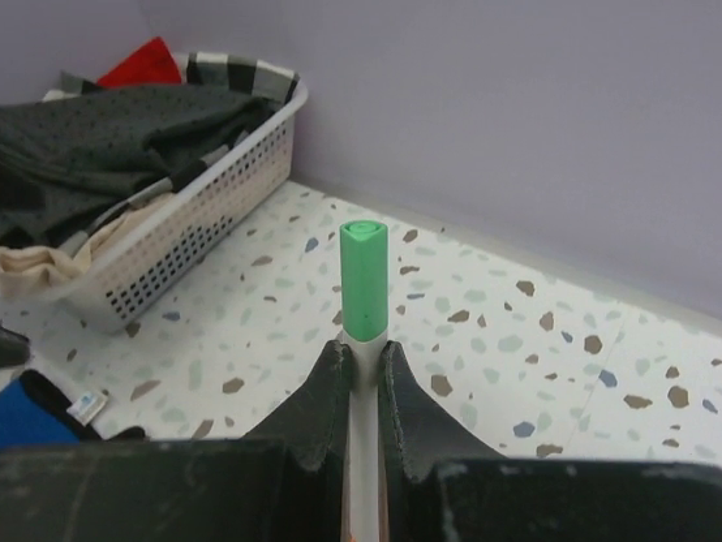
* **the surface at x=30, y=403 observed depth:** 40.7 cm.
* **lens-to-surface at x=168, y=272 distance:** 50.0 cm.
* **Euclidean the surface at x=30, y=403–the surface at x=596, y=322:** 46.9 cm.
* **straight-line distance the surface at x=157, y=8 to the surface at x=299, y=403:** 65.4 cm.
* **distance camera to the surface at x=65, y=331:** 49.7 cm.
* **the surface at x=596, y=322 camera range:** 42.7 cm.
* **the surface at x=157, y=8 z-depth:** 61.3 cm.
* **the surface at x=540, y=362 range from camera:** 40.8 cm.
